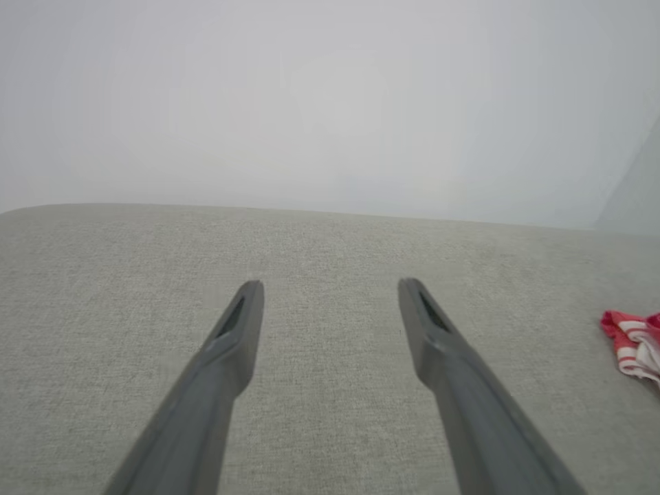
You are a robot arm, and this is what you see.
From the viewpoint of this photo, the spot at pixel (243, 99) is 48.0 cm away.
The spot at pixel (29, 177) lies at roughly 49.1 cm from the camera.
When the spot at pixel (478, 265) and the spot at pixel (576, 179) are compared by distance to the camera, the closer is the spot at pixel (478, 265).
Seen from the camera, of the spot at pixel (533, 70) and the spot at pixel (228, 34) the further one is the spot at pixel (533, 70).
From the viewpoint of this photo, the spot at pixel (232, 174) is 53.9 cm away.
The spot at pixel (478, 265) lies at a distance from the spot at pixel (228, 34) of about 41.9 cm.
